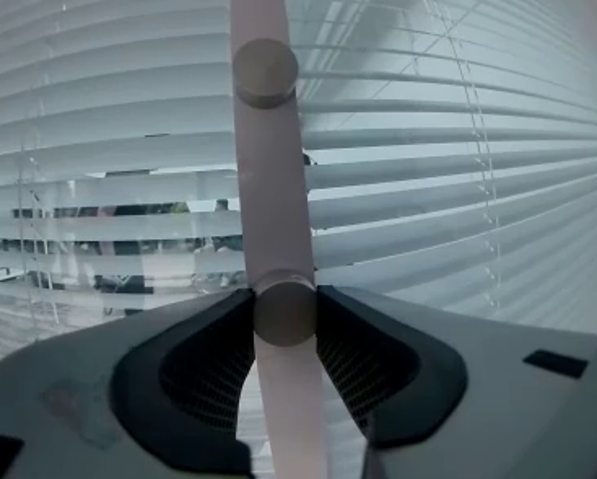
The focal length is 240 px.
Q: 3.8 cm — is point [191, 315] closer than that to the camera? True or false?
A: false
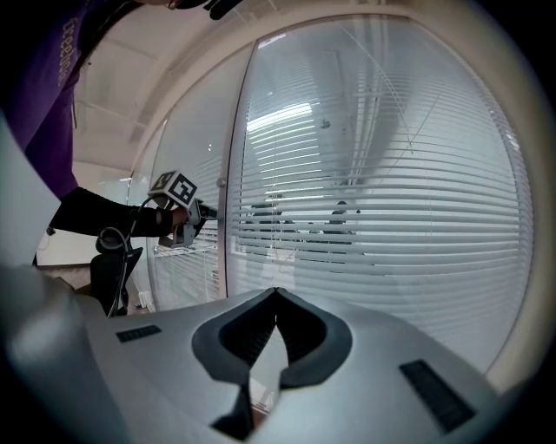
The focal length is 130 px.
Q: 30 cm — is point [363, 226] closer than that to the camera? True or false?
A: true
